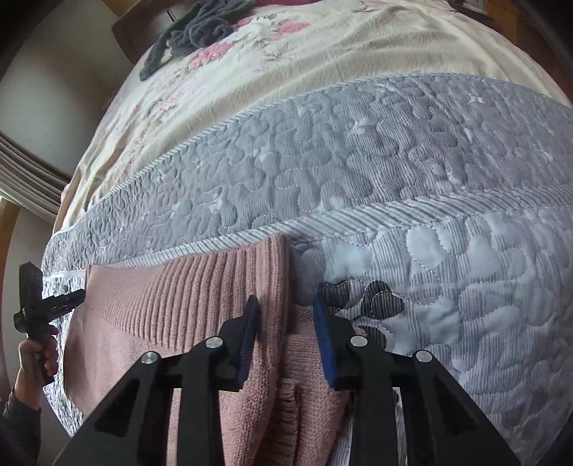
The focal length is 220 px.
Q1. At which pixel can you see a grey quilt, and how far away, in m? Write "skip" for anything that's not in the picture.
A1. (358,153), 0.140 metres

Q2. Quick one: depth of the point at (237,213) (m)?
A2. 0.172 metres

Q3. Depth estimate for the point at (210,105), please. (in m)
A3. 0.246 metres

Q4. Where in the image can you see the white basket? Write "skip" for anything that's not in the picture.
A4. skip

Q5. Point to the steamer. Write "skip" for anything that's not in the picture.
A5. skip

